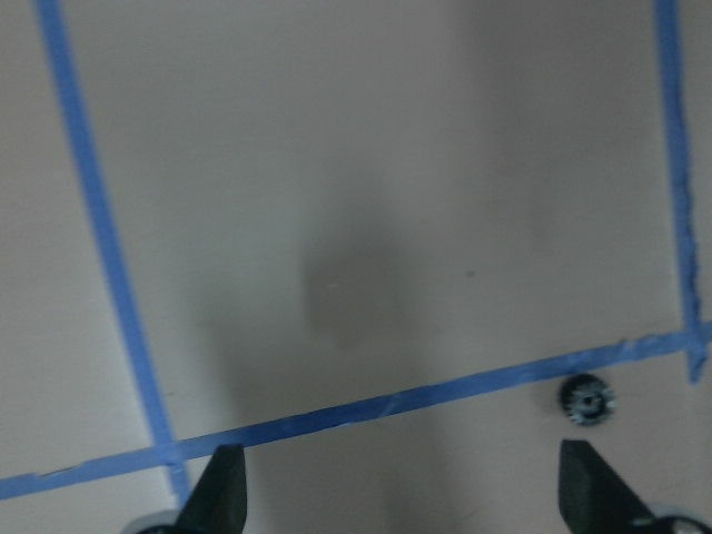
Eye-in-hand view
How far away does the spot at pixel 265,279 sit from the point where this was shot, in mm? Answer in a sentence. Along the camera's viewing axis, the spot at pixel 265,279 is 227 mm out.
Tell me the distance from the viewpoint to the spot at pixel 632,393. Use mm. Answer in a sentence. The z-distance from the camera to the spot at pixel 632,393 is 235 mm.
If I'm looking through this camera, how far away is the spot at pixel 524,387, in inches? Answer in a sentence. Looking through the camera, the spot at pixel 524,387 is about 9.2 in away.
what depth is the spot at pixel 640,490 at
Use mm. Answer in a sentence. The spot at pixel 640,490 sits 243 mm from the camera.
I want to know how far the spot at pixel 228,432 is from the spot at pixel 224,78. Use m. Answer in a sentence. Between the spot at pixel 228,432 and the spot at pixel 224,78, the distance is 0.156 m.
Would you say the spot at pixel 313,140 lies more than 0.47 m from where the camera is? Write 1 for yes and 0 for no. 0
